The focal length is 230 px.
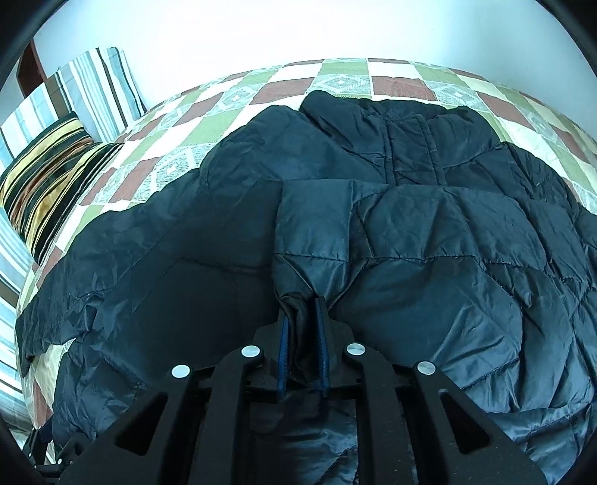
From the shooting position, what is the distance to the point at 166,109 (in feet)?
1.562

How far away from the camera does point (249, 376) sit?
66 mm

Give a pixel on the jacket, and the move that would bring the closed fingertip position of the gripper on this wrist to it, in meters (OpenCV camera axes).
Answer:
(428, 243), offset (0.068, -0.040, -0.017)

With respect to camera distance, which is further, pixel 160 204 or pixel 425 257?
pixel 160 204

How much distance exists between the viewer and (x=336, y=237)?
4.63 inches

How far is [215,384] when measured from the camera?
5.7 centimetres

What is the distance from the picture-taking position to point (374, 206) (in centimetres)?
12.8

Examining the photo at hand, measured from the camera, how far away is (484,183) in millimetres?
125

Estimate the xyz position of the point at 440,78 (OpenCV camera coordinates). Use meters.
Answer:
(0.247, -0.306, 0.264)

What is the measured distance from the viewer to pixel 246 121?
0.884 ft

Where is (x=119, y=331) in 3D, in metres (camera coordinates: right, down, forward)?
(-0.119, 0.053, 0.107)

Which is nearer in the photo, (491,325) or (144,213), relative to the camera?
(491,325)

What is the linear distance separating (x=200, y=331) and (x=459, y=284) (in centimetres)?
13.7

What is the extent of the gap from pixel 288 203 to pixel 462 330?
11.6 centimetres

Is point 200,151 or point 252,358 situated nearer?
point 252,358

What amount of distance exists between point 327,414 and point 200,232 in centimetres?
12.9

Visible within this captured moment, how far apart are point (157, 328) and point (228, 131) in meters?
0.255

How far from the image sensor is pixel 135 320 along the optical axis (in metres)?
0.111

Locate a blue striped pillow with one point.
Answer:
(93, 89)
